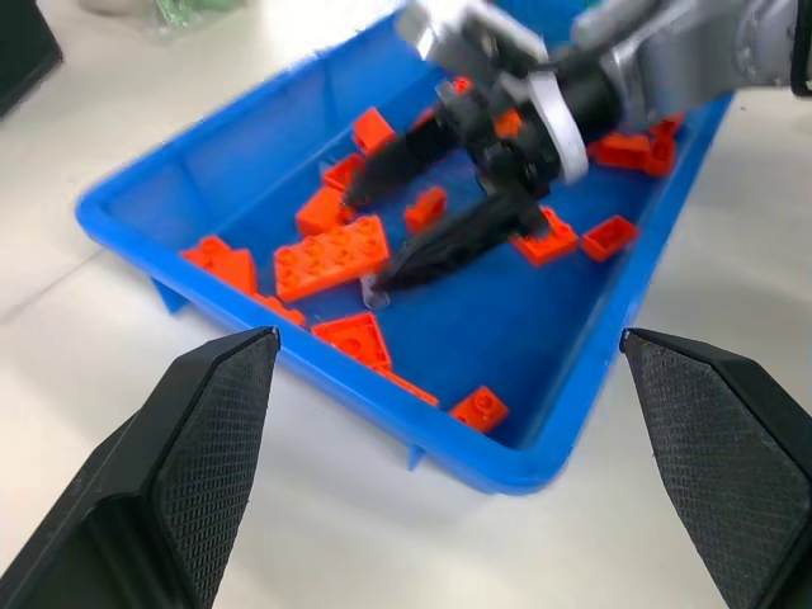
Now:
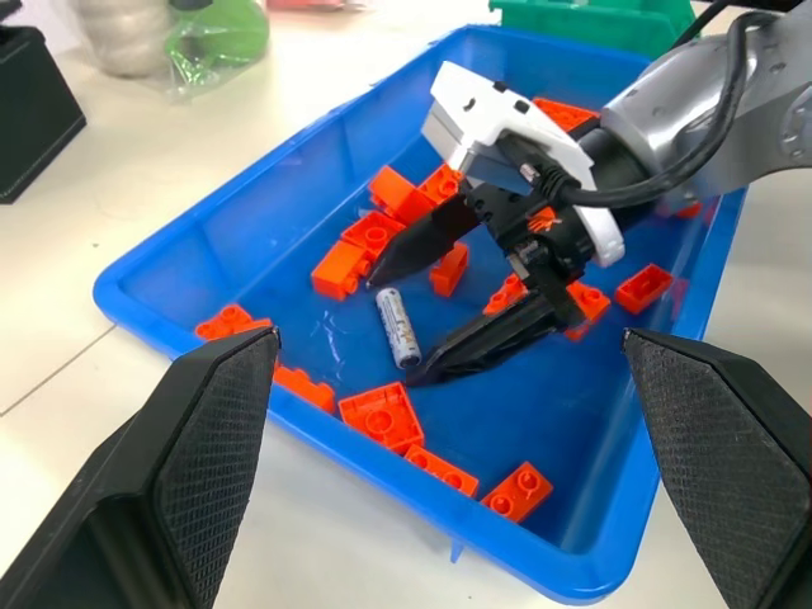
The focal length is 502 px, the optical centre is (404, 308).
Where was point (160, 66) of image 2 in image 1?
[141, 4]
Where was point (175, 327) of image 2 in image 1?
[159, 247]
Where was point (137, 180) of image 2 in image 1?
[118, 118]
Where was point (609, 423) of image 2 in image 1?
[566, 357]
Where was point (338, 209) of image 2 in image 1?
[320, 153]
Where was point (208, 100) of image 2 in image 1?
[192, 42]
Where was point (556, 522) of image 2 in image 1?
[511, 441]
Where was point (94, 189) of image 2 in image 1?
[73, 124]
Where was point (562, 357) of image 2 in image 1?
[527, 297]
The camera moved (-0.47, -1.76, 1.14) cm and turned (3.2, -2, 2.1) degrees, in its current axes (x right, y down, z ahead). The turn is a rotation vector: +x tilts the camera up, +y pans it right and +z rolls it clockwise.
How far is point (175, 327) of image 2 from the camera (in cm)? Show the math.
Match in image 1: (159, 247)
Lens distortion: small
With the camera's turn undone = (159, 247) rotated by (-3.2, 2, -2.1) degrees = (180, 285)
Parallax in y = 285 - 327 = -42 px
Pixels from centre = 285 - 308 = -23 px
Depth = (focal length * move down - pixels from centre * move ahead) / parallax = (502 * (-1.76) - (-23) * 1.14) / (-42) = (-883.52 - (-26.22)) / (-42) = -857.3 / (-42) = 20.4 cm
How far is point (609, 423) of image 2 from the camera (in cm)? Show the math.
Match in image 1: (566, 357)
Lens distortion: small
With the camera's turn undone = (566, 357) rotated by (-3.2, 2, -2.1) degrees = (589, 380)
Parallax in y = 380 - 423 = -43 px
Pixels from centre = 380 - 308 = 72 px
Depth = (focal length * move down - pixels from centre * move ahead) / parallax = (502 * (-1.76) - 72 * 1.14) / (-43) = (-883.52 - 82.08) / (-43) = -965.6 / (-43) = 22.5 cm
